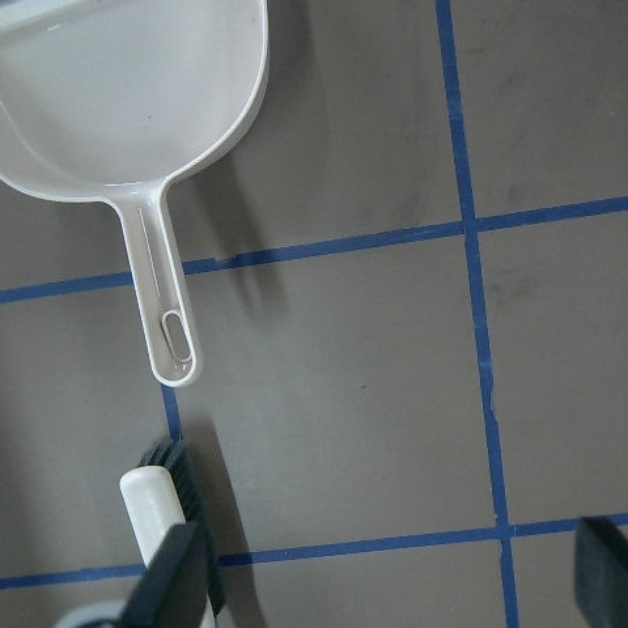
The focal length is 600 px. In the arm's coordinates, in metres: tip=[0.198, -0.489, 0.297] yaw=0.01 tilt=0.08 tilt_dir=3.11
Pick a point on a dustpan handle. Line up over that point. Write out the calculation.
Dustpan handle: at (174, 349)
Going straight down, the gripper lands at: (389, 355)
Offset right in the picture: about -0.134 m
Offset up in the picture: about 0.018 m
Picture right, in the arm's axes = (cos(yaw), sin(yaw)) = (cos(0.01), sin(0.01)) = (1.000, 0.010)
Picture up, in the arm's axes = (-sin(yaw), cos(yaw)) = (-0.010, 1.000)
Move = offset right * picture right + offset up * picture up = -0.134 * (1.000, 0.010) + 0.018 * (-0.010, 1.000) = (-0.134, 0.017) m
New position = tip + move = (0.198, -0.489) + (-0.134, 0.017) = (0.064, -0.472) m
Distance to move = sqrt((-0.134)^2 + 0.017^2) = 0.135 m
Lined up before moving (within 0.02 m)? 0.135 >= 0.02, so no
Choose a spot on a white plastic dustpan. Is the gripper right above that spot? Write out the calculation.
White plastic dustpan: at (87, 98)
Going straight down, the gripper lands at: (389, 355)
Offset right in the picture: about -0.218 m
Offset up in the picture: about 0.193 m
Picture right, in the arm's axes = (cos(yaw), sin(yaw)) = (cos(0.01), sin(0.01)) = (1.000, 0.010)
Picture up, in the arm's axes = (-sin(yaw), cos(yaw)) = (-0.010, 1.000)
Move = offset right * picture right + offset up * picture up = -0.218 * (1.000, 0.010) + 0.193 * (-0.010, 1.000) = (-0.220, 0.191) m
New position = tip + move = (0.198, -0.489) + (-0.220, 0.191) = (-0.022, -0.298) m
Distance to move = sqrt((-0.220)^2 + 0.191^2) = 0.291 m
Lined up (within 0.02 m)? 0.291 >= 0.02, so no
